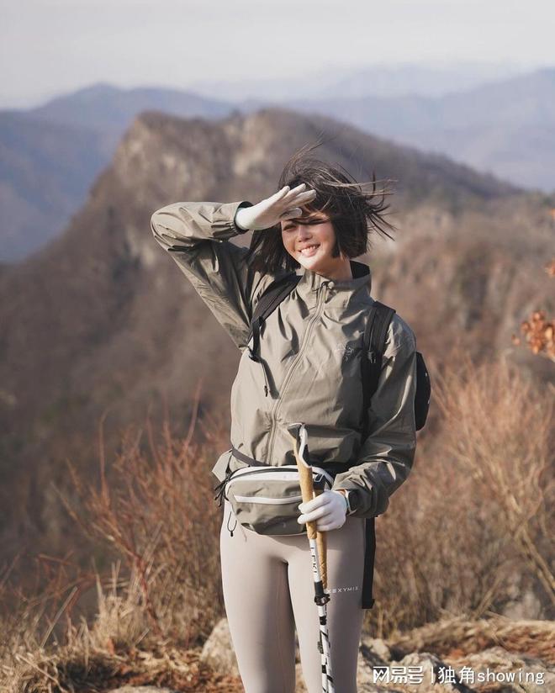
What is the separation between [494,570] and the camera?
5.62 m

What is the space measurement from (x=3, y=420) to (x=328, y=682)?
62255mm

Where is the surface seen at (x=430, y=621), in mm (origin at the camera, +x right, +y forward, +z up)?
(861, 5039, -1553)

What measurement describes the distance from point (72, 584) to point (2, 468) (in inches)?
2060

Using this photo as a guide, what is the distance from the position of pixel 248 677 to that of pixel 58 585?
2.04 metres

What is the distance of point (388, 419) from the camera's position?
2.35 metres

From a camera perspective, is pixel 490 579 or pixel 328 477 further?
pixel 490 579

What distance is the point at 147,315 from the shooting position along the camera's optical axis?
74.2m

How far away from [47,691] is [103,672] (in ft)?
0.98

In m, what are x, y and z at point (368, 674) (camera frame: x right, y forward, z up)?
(0.37, 3.59, -1.31)

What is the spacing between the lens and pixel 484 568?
18.7ft

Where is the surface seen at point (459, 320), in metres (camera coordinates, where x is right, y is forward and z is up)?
(9.17, 45.00, 1.29)

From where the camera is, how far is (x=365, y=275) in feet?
8.25

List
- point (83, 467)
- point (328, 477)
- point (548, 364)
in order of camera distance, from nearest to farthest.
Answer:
point (328, 477)
point (548, 364)
point (83, 467)

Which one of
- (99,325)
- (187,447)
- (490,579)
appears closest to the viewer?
(187,447)

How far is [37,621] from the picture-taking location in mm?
4062

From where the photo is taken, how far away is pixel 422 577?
5.17 metres

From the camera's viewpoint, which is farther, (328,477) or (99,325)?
(99,325)

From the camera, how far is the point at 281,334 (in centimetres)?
242

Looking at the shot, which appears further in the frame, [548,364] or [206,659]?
[548,364]

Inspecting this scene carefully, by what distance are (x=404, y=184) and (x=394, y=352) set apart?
74053 millimetres

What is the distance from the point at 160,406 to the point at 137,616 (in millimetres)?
45030

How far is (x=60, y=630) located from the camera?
14.6 feet
